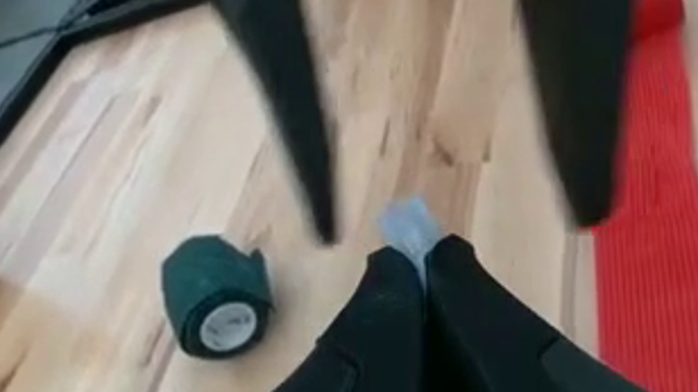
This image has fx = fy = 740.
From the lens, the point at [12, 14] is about 377.4 cm away.
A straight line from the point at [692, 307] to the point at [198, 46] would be 52.1 cm long.
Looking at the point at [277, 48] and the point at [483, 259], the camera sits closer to the point at [277, 48].
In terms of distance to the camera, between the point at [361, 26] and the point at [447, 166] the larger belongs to the point at [361, 26].
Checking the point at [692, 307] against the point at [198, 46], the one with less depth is the point at [692, 307].
